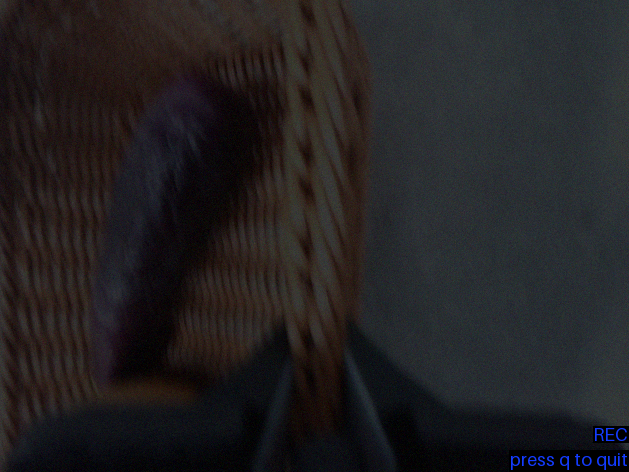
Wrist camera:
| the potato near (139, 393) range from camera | 7.5 inches. |
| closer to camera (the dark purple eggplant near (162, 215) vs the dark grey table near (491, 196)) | The dark purple eggplant. |
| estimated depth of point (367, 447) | 3.2 inches. |
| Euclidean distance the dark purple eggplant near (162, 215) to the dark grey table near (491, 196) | 6.2 inches. |
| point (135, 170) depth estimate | 7.3 inches. |
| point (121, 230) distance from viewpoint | 7.5 inches. |
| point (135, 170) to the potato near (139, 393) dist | 3.7 inches. |
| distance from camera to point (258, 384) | 3.4 inches. |
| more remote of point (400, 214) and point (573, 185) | Point (400, 214). |
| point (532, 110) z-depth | 8.7 inches. |
